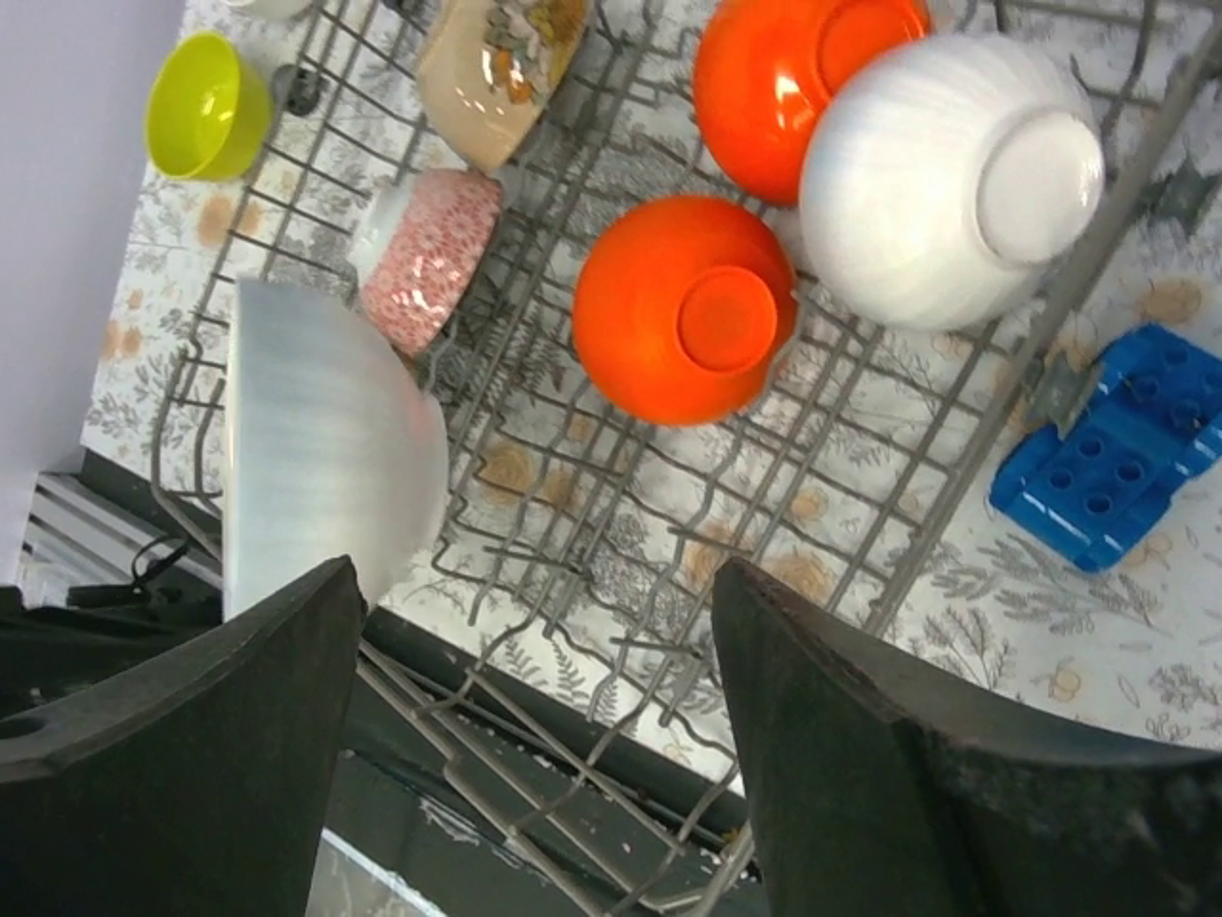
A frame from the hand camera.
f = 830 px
Depth check: which is nearer the camera, the orange bowl at (684, 310) or the white bowl at (955, 157)? Answer: The white bowl is the nearer one.
The orange bowl at (684, 310) less wide than 6 cm? Answer: no
Which is closest to the camera between the blue block at (1085, 488) and the beige bowl at (499, 42)? Answer: That's the blue block.
